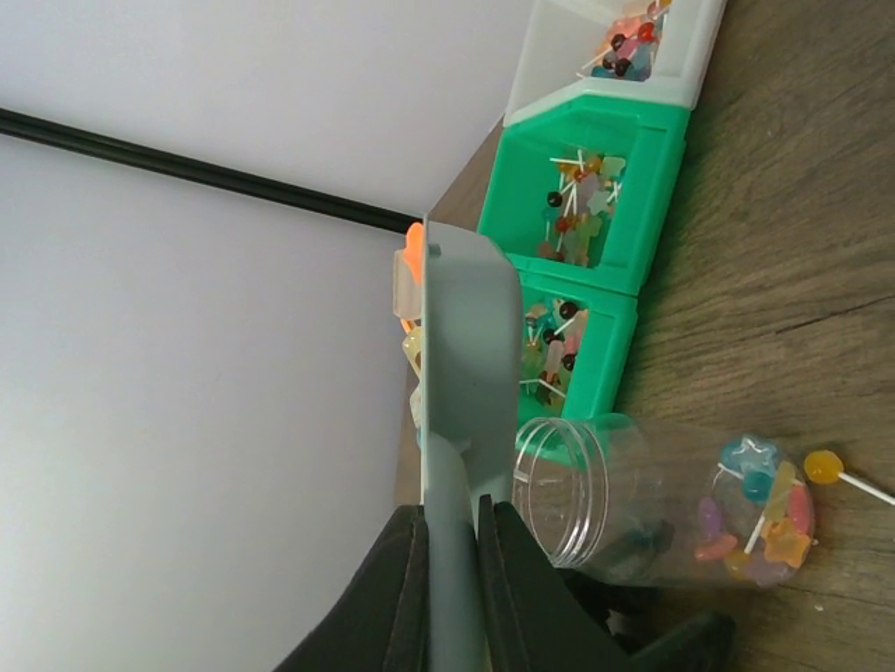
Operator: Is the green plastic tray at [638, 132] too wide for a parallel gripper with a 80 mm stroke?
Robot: Yes
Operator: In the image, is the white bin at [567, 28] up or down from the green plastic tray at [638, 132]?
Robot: Up
